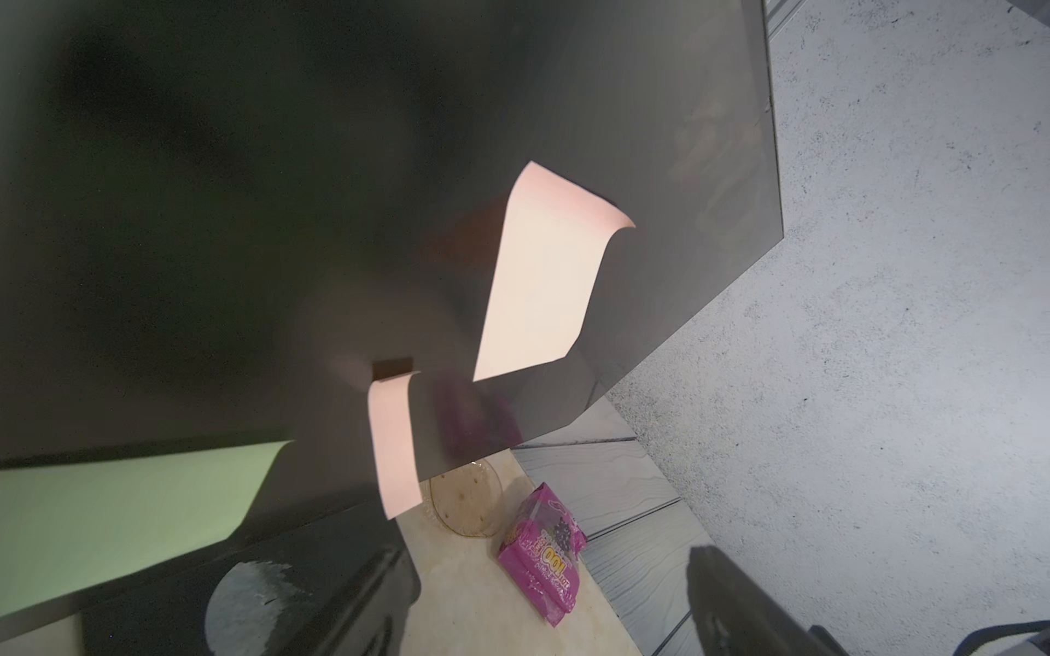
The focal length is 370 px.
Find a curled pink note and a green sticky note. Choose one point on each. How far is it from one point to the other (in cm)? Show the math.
Curled pink note: at (388, 392), depth ~ 17.1 cm
Green sticky note: at (104, 534), depth ~ 13.5 cm
Offset in the image plane ~ 10.2 cm
Depth offset = 17.1 - 13.5 = 3.6 cm
Total distance = sqrt(offset in the image plane**2 + depth offset**2) = sqrt(10.2**2 + 3.6**2) = 10.8 cm
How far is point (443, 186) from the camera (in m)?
0.10
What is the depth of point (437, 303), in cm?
14.4
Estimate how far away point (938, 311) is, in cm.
48.9
